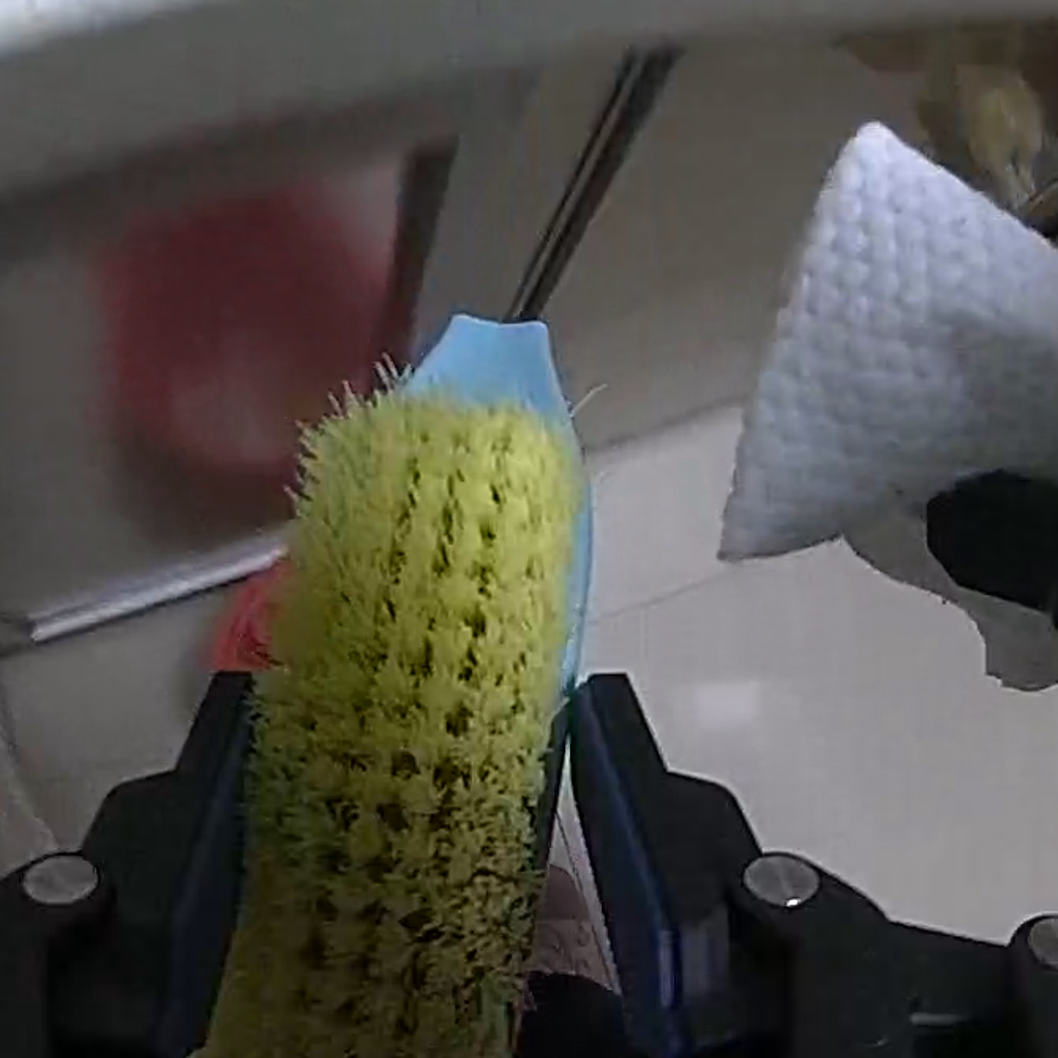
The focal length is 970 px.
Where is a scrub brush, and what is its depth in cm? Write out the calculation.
Pixel: (408, 742)
Opposite edges: (253, 705), (557, 752)
Apparent span = √((557 − 253)² + (752 − 705)²) = 308 px
True span ≈ 3.3 cm
Depth = focal length × true span / apparent span = 970 × 3.3 / 308 = 10.4 cm
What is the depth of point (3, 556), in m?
0.524
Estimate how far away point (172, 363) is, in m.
0.340
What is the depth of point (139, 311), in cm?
28.3
